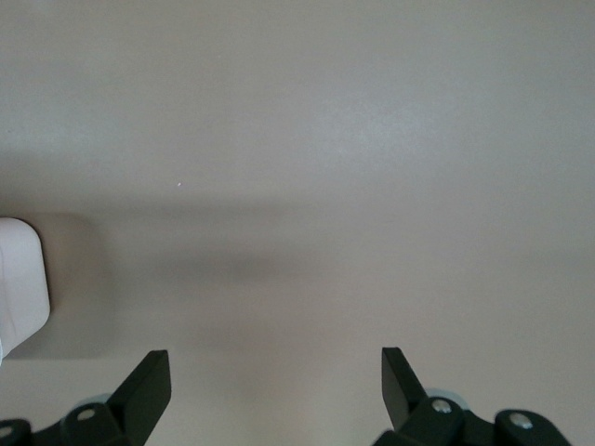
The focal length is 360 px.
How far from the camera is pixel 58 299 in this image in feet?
1.99

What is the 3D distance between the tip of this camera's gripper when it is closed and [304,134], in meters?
0.43

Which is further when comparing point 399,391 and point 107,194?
point 107,194

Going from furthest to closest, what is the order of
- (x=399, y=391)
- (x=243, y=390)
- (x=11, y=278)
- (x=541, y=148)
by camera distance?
(x=243, y=390) > (x=541, y=148) > (x=11, y=278) > (x=399, y=391)

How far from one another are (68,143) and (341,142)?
42.8 cm

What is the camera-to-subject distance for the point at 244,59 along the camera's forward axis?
531 millimetres

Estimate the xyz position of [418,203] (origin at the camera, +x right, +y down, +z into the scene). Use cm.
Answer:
(18.5, -3.2, 55.8)

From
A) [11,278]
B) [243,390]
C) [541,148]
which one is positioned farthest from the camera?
[243,390]

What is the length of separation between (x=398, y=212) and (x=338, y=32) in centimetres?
28.0

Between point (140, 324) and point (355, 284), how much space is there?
369mm

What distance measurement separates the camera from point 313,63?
529mm

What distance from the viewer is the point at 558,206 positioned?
551 mm

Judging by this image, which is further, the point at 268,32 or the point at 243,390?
the point at 243,390

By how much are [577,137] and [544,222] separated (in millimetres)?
133

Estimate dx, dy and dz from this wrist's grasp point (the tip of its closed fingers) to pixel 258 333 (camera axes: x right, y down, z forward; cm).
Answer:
(-5.8, 12.3, 44.0)

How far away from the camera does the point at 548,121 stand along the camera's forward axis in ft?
1.74

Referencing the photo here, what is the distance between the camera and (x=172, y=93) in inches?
21.38

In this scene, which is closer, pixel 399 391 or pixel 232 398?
pixel 399 391

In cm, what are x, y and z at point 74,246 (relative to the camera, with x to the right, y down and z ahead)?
(-37.1, 3.7, 58.9)

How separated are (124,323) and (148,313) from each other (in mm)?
48

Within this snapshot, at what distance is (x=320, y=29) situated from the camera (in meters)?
0.52

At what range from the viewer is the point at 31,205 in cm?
58.0

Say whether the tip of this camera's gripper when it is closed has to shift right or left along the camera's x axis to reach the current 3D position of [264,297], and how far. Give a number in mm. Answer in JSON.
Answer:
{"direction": "left", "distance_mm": 47}

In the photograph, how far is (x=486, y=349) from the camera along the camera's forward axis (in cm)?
59.5

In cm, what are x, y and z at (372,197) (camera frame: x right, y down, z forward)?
(11.3, -4.2, 55.9)

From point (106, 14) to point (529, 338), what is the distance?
0.83 metres

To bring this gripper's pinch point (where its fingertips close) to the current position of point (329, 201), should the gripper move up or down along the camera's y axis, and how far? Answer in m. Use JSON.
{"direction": "up", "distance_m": 0.096}
